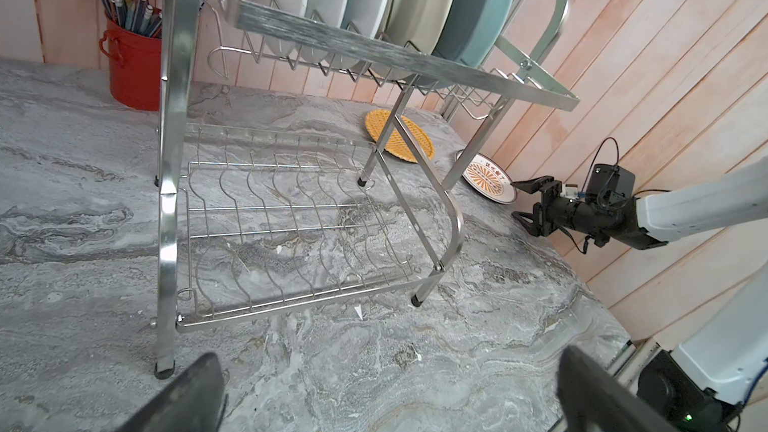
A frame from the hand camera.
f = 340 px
1. Forward distance along the gripper's axis, fingertips to the dish rack at [296, 214]? Roughly is fine. Say it as you would aloud.
three hundred seventy-five millimetres
2. Which way is the dish rack at [296, 214], left or right of the gripper jaws?
left
